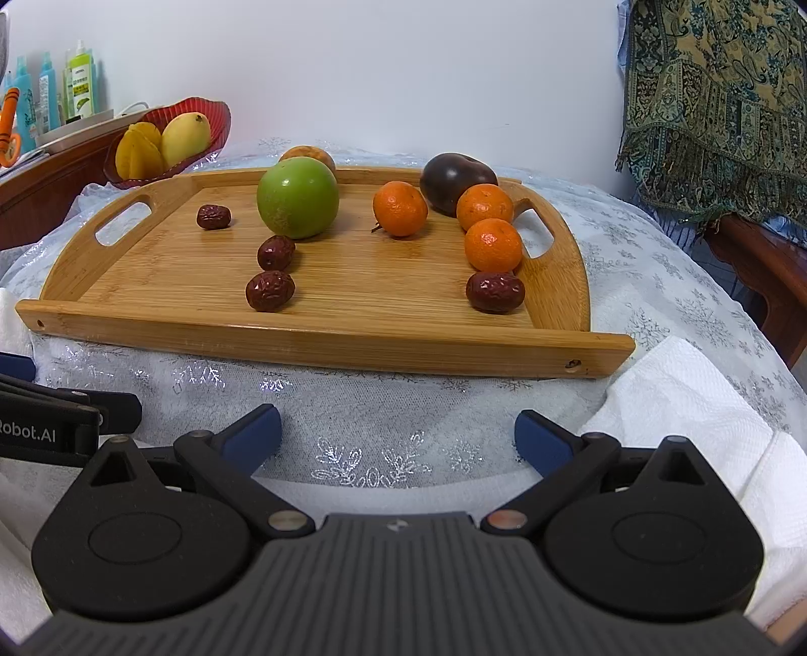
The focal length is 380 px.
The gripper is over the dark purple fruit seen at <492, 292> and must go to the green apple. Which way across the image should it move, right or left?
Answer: left
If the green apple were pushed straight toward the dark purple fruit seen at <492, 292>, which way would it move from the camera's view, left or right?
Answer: right
